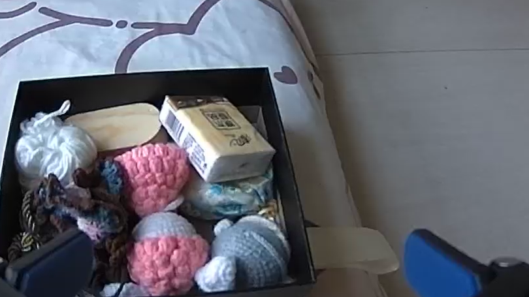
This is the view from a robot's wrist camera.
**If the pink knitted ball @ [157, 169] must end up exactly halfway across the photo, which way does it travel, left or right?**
right

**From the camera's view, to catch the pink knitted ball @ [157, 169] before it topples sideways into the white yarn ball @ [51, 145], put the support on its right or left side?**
left

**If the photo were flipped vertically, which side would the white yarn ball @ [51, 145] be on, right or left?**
left

